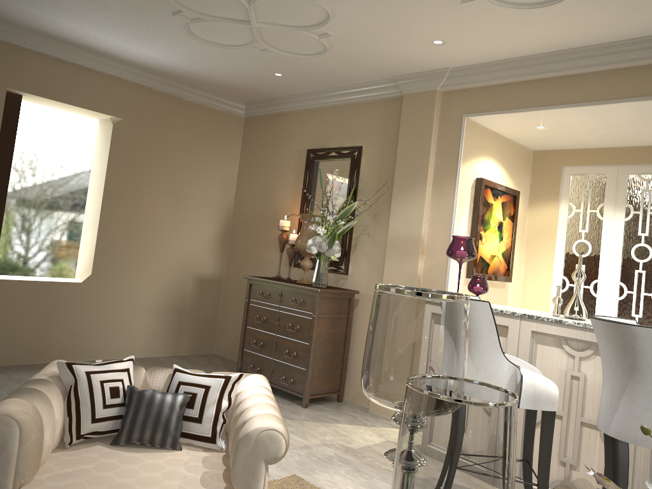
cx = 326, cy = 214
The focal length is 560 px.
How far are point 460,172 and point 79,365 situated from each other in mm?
2641

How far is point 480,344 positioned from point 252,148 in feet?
11.3

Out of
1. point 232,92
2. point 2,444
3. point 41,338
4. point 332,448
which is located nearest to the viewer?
point 2,444

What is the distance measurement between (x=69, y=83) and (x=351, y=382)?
3.08 metres

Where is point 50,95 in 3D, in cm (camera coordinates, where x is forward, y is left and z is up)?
(416, 203, 87)

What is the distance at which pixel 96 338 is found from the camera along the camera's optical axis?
14.7ft

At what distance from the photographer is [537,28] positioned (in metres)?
3.01

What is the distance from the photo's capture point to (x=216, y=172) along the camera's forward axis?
17.2 ft

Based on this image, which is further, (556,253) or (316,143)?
(316,143)

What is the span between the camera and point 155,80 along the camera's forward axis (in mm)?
4724

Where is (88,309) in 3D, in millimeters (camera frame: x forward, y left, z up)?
(4421, 1865, -744)

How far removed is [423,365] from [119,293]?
384cm

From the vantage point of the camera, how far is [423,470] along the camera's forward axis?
1067 millimetres

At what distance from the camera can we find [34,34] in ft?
13.2

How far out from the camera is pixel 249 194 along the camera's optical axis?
5.25 m

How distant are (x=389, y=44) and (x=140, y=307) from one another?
2.96m

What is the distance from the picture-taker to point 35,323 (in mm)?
4145

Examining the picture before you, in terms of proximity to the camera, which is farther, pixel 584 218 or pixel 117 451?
pixel 584 218

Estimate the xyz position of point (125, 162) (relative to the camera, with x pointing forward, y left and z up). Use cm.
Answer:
(460, 163, 42)

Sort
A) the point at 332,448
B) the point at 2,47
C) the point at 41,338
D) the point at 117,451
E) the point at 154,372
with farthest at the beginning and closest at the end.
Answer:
the point at 41,338 → the point at 2,47 → the point at 332,448 → the point at 154,372 → the point at 117,451

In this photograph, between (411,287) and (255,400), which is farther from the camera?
(255,400)

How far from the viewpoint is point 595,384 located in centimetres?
262

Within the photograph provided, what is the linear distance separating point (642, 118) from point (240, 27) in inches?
97.5
